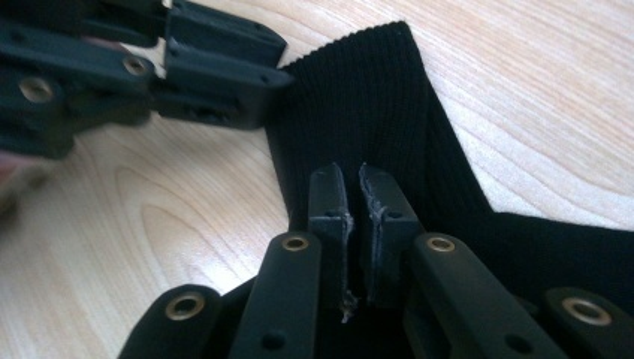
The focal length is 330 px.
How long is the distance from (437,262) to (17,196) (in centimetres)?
20.7

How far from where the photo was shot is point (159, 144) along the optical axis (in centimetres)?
16.0

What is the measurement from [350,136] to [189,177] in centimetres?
8.0

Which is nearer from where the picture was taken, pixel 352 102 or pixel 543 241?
pixel 543 241

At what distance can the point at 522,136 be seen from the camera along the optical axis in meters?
0.125

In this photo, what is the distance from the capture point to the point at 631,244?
3.40 inches

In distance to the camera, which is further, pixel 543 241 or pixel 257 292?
pixel 543 241

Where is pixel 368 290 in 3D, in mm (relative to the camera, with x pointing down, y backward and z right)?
(29, -84, 13)

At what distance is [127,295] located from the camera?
0.444 ft

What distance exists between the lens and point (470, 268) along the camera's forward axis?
0.063 meters

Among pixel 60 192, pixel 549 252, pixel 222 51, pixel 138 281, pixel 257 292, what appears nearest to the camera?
pixel 257 292

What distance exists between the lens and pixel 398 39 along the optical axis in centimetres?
12.5

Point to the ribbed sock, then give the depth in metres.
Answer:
[374,105], 0.117 metres

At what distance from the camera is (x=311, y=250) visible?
70 millimetres

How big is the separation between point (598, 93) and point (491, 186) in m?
0.058

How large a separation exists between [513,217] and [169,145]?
0.147 m

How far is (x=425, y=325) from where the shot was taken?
0.218ft

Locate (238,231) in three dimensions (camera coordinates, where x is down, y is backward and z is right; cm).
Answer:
(2.2, -13.6, -3.3)
